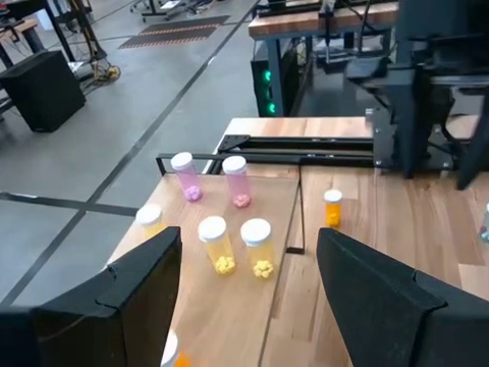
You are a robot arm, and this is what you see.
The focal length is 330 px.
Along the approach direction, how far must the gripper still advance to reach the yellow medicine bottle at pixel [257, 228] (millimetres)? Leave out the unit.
163
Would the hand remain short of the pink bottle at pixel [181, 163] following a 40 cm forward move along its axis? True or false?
False
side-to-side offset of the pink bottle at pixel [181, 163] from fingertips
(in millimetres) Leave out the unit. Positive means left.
64
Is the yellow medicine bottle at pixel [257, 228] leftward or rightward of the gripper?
right
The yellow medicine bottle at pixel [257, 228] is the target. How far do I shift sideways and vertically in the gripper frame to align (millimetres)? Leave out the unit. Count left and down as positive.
(-16, 79)
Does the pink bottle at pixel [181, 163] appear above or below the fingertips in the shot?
Above
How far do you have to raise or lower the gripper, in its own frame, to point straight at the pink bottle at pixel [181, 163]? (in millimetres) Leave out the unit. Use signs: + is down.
55
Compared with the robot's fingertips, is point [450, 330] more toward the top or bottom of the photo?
Bottom
